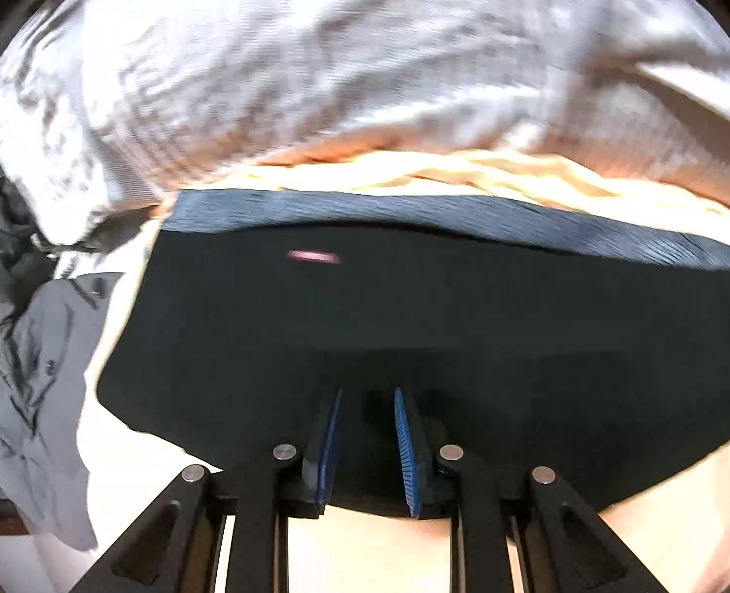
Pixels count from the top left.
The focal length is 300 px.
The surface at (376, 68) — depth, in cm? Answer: 14.1
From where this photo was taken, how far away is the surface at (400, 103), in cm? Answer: 15.9
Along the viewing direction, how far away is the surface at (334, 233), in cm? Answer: 18.2
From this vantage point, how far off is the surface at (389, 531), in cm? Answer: 12.6
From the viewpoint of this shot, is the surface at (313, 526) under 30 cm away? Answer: Yep.
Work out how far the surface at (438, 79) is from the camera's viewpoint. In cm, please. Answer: 14.4
